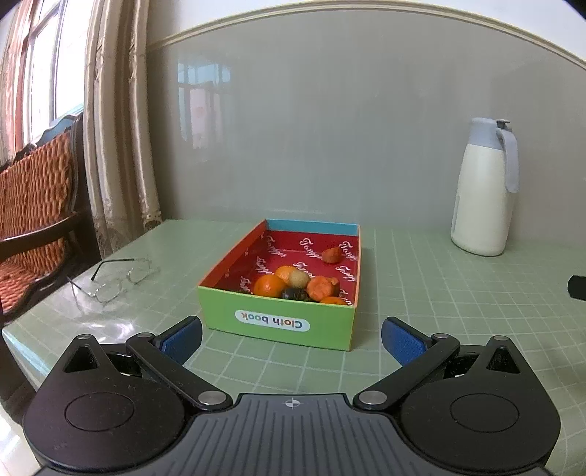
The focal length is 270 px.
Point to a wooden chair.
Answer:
(33, 219)

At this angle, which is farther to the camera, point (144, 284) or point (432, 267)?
point (432, 267)

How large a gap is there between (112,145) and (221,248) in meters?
0.437

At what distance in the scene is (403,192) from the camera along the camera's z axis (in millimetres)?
564

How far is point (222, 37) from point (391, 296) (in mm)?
696

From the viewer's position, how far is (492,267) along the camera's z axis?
40.0cm

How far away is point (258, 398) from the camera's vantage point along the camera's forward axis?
6.0 centimetres

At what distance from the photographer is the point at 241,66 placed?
21.27 inches

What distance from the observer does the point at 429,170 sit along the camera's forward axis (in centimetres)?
52.8

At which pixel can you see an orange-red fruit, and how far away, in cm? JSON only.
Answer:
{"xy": [320, 287], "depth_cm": 30.8}

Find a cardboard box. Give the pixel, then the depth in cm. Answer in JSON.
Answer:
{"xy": [274, 322], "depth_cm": 26.5}

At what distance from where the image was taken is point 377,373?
23.3cm

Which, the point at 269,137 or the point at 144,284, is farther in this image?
the point at 269,137

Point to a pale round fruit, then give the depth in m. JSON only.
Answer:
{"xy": [298, 279], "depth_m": 0.328}

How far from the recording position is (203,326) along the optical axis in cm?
30.2

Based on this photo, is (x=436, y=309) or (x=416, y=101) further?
(x=416, y=101)

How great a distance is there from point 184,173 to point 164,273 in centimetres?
38.0

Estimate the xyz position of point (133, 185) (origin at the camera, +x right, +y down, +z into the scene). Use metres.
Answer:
(-0.446, -0.190, 0.663)

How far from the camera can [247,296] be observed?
0.849ft

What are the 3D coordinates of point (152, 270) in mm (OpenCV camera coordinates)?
(-242, 29, 431)

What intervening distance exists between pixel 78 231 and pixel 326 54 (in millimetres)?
829
